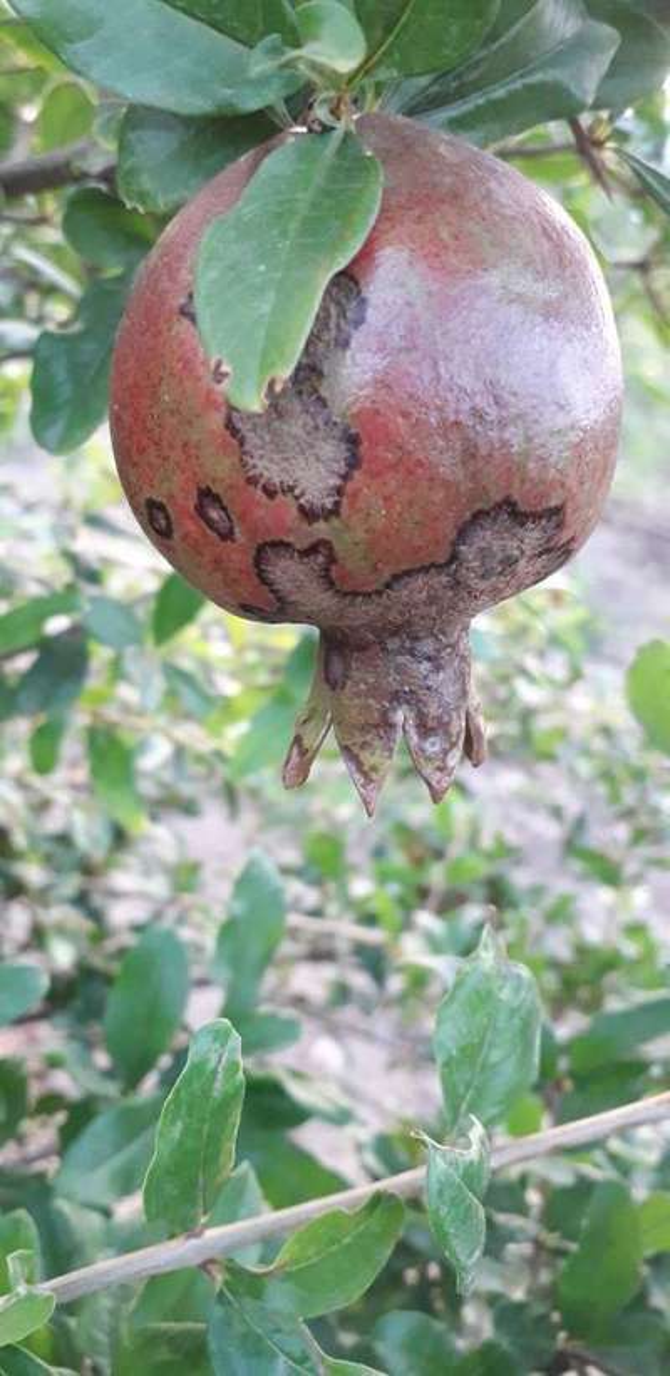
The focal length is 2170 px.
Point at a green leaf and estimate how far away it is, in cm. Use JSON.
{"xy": [282, 258], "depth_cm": 31.5}
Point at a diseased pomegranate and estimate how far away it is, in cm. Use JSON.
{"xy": [384, 441], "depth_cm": 32.1}
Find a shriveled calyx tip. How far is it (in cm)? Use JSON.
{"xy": [391, 708], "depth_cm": 35.9}
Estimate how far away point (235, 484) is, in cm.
32.7
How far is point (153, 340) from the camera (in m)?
0.337
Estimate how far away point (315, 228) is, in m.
0.318
